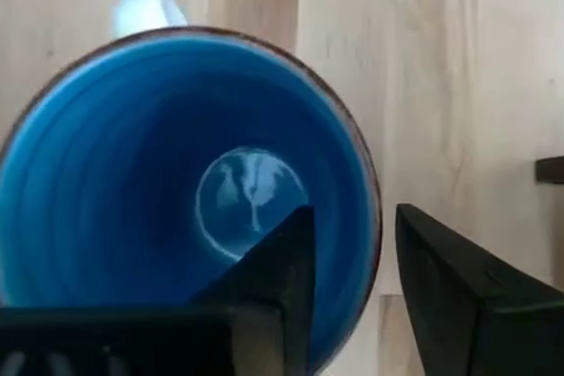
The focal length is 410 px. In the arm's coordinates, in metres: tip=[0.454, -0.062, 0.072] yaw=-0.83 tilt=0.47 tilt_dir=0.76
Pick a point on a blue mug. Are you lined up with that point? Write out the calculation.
Blue mug: pixel (143, 112)
Where the gripper would land: (360, 221)
Gap right in the image ≈ -0.060 m
Gap up in the image ≈ 0.029 m
Image right, in the arm's axes = (cos(yaw), sin(yaw)) = (cos(-0.83), sin(-0.83)) = (0.675, -0.738)
Image up, in the arm's axes = (-sin(yaw), cos(yaw)) = (0.738, 0.675)
Move = gap right × image right + gap up × image up = -0.060 × (0.675, -0.738) + 0.029 × (0.738, 0.675) = (-0.019, 0.064) m
Goal = tip + move = (0.454, -0.062) + (-0.019, 0.064) = (0.435, 0.002) m
Length of the move = √((-0.019)² + 0.064²) = 0.067 m
Lined up (within 0.02 m)? 0.067 ≥ 0.02, so no
